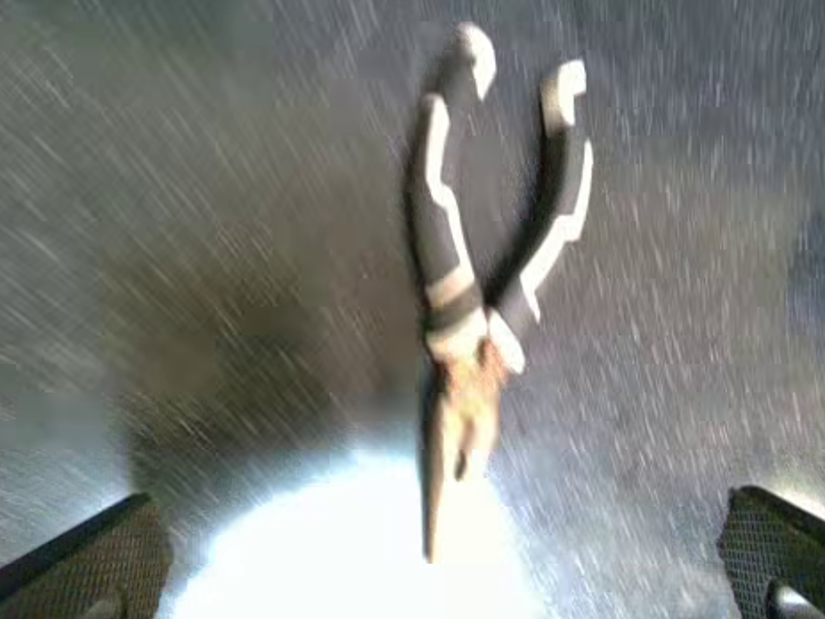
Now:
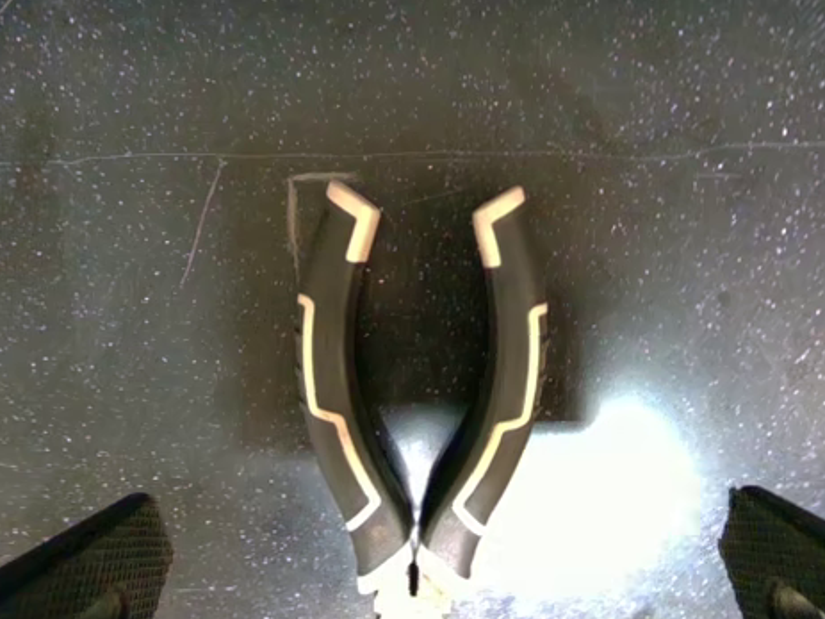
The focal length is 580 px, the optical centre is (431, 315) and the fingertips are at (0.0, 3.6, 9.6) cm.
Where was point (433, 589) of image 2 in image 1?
[494, 359]
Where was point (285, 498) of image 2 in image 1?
[376, 277]
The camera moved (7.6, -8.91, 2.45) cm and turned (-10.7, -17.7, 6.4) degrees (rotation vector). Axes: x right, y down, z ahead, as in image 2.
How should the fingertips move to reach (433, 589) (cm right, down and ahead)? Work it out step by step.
Match in image 1: (494, 359)
Lens distortion: small
Without the rotation = (494, 359) rotated by (10.7, 17.7, -6.4) degrees = (688, 230)
Parallax in y = 230 - 589 = -359 px
Pixels from centre = 230 - 315 = -85 px
Depth = (focal length * move down - pixels from centre * move ahead) / parallax = (580 * (-8.91) - (-85) * 2.45) / (-359) = (-5167.8 - (-208.25)) / (-359) = -4959.55 / (-359) = 13.8 cm
Right of the camera = (x - centre x) * depth / focal length = (433 - 431) * 13.8 / 580 = 0.0 cm
Down from the camera = (y - centre y) * depth / focal length = (589 - 315) * 13.8 / 580 = 6.5 cm
Offset = (right, down, depth) - fingertips = (0.0, 6.5, 13.8) - (0.0, 3.6, 9.6) = (0.0, 2.9, 4.2) cm
Between the fingers? no
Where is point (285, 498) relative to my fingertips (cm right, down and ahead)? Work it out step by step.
Match in image 1: (376, 277)
Lens distortion: small
Without the rotation = (376, 277) rotated by (10.7, 17.7, -6.4) degrees = (548, 160)
Parallax in y = 160 - 498 = -338 px
Pixels from centre = 160 - 315 = -155 px
Depth = (focal length * move down - pixels from centre * move ahead) / parallax = (580 * (-8.91) - (-155) * 2.45) / (-338) = (-5167.8 - (-379.75)) / (-338) = -4788.05 / (-338) = 14.2 cm
Right of the camera = (x - centre x) * depth / focal length = (285 - 431) * 14.2 / 580 = -3.6 cm
Down from the camera = (y - centre y) * depth / focal length = (498 - 315) * 14.2 / 580 = 4.5 cm
Offset = (right, down, depth) - fingertips = (-3.6, 4.5, 14.2) - (0.0, 3.6, 9.6) = (-3.6, 0.9, 4.6) cm
Between the fingers? no
